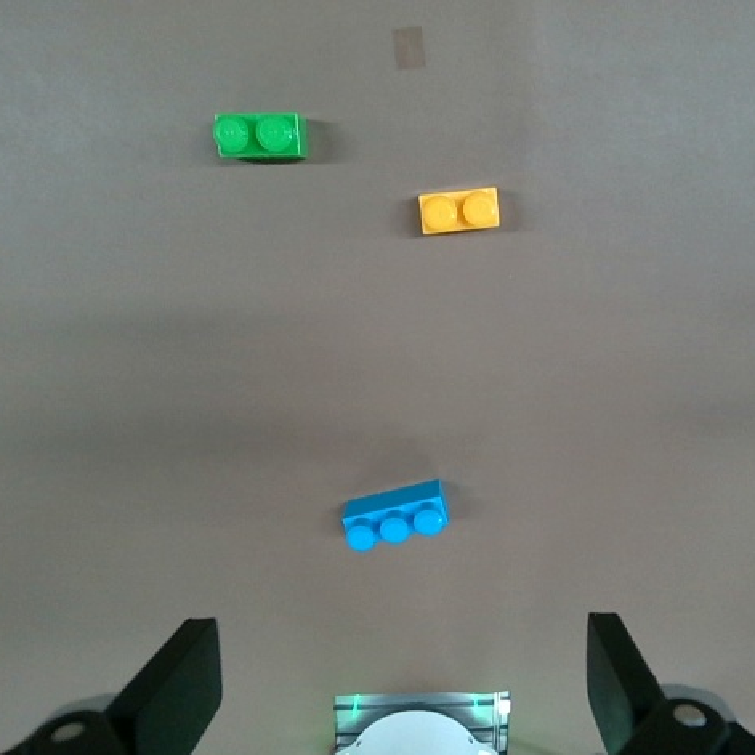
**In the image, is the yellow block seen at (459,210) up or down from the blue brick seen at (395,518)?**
Up.

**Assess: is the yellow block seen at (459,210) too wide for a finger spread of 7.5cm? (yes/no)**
No.

